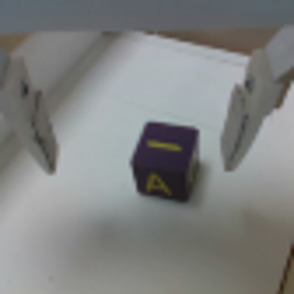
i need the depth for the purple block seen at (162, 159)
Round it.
~22 cm
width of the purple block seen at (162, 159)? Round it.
~4 cm
